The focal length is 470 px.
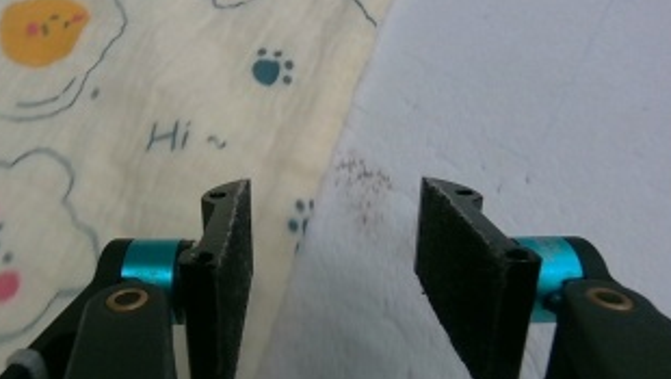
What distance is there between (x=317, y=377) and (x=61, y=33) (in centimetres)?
15.1

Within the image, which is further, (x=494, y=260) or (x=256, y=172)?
(x=256, y=172)

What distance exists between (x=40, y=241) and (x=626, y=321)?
13.3cm

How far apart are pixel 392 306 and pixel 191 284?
68mm

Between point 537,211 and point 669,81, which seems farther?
point 669,81

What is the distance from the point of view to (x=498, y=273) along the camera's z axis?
72 millimetres

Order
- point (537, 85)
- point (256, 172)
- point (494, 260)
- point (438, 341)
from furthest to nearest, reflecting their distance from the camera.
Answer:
point (537, 85) > point (256, 172) > point (438, 341) > point (494, 260)

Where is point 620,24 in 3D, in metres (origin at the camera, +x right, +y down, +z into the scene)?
(0.110, -0.064, 0.196)

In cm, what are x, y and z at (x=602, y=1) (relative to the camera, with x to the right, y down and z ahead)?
(10.7, -7.6, 20.3)

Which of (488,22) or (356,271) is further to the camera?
(488,22)

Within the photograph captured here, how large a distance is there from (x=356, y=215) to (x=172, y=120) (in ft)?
0.220

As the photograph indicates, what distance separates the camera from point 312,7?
185 mm

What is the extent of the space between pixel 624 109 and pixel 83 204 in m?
0.179

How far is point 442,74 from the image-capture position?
6.76 inches

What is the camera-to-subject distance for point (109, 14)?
0.172 m

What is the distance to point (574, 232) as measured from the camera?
0.143 m

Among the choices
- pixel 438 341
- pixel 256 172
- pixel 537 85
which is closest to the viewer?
pixel 438 341

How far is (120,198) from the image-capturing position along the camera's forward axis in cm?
13.2

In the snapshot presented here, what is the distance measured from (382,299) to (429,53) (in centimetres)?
9.7

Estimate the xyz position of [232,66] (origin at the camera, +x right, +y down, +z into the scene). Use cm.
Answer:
(-3.6, -4.3, 16.4)

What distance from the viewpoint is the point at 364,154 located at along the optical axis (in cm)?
15.0

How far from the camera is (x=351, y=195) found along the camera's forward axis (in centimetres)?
14.1

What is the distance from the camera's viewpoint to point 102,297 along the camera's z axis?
6.5 centimetres
